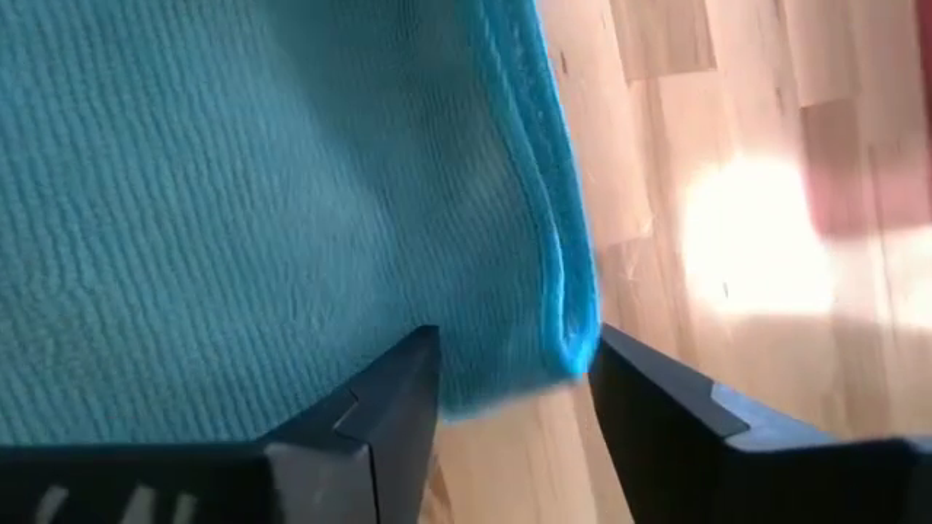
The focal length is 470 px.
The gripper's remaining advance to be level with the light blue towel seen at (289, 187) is 1.1 centimetres.
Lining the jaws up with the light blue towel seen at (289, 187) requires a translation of 5.3 centimetres to the left and 3.4 centimetres up.
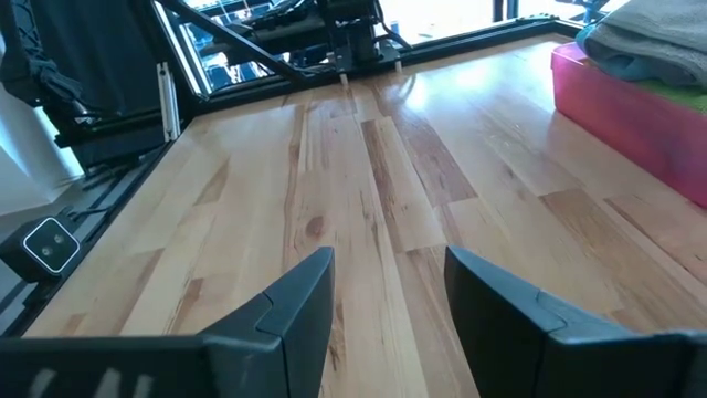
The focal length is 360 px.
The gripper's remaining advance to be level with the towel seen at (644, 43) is 22.4 centimetres.
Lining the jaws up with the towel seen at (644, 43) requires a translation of 22.4 centimetres to the right and 7.4 centimetres up.
